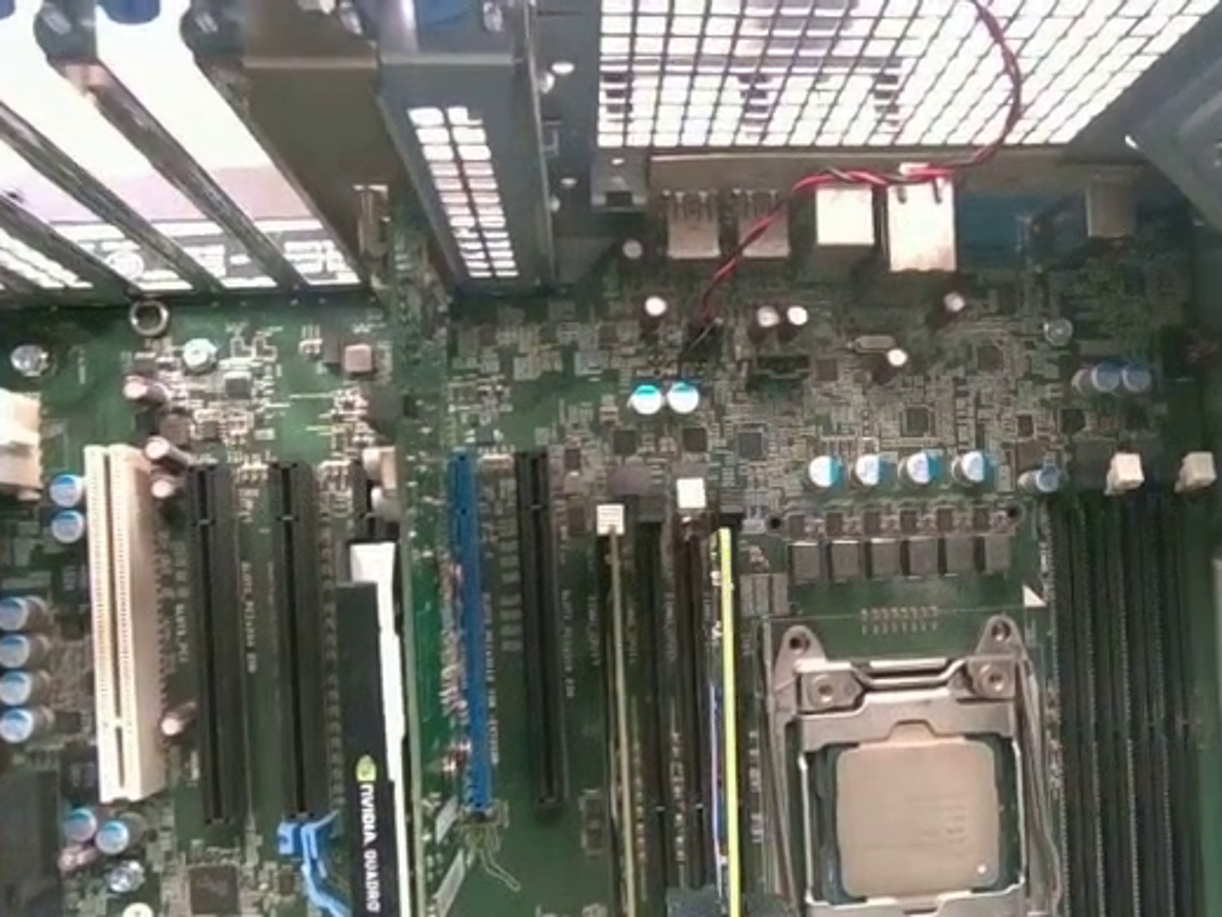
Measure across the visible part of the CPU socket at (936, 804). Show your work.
Physical span ≈ 6.8 cm
Endpoints: (798, 821), (1045, 791)
Apparent span = √((1045 − 798)² + (821 − 791)²) = 249 px
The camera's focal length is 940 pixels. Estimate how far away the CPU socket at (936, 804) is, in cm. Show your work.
Depth = focal length × physical span ÷ apparent span = 940 × 6.8 ÷ 249 = 25.7 cm
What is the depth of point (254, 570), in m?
0.238
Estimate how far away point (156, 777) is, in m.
0.228
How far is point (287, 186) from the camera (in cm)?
17.9
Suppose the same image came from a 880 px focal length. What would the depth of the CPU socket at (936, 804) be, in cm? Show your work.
Depth = focal length × physical span ÷ apparent span = 880 × 6.8 ÷ 249 = 24.0 cm
